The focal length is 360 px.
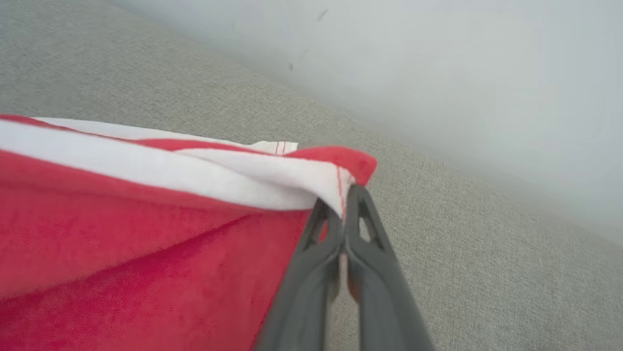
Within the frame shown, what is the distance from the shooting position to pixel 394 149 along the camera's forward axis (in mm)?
306

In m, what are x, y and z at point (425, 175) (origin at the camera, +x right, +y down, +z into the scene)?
(0.097, 0.000, 0.292)

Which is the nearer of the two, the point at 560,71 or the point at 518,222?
the point at 518,222

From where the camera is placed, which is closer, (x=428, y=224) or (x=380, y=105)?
(x=428, y=224)

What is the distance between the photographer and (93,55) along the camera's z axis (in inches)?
12.09

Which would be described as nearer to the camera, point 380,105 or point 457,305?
point 457,305

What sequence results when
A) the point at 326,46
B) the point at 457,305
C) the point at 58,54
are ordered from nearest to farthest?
the point at 457,305, the point at 58,54, the point at 326,46

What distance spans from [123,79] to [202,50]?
77 mm

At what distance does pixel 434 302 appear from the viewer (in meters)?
0.22

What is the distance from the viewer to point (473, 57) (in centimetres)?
37.1

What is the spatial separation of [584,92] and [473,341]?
0.985 feet

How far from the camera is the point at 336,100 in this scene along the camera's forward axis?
0.50 m

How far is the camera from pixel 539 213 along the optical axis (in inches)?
11.53

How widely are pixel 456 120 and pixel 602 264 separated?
0.754ft

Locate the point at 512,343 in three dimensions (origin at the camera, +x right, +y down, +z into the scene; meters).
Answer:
(0.129, 0.108, 0.208)

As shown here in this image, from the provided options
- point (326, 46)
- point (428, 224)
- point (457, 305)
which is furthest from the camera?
point (326, 46)

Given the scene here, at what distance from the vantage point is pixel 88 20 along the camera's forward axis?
33.7cm

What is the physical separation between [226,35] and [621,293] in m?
0.53

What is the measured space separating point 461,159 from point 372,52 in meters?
0.19

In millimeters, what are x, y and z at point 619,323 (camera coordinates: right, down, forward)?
(235, 114, 234)

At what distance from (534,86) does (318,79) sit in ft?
0.88

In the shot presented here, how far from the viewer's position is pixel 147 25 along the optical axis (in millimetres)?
350

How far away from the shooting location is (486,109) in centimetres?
40.5
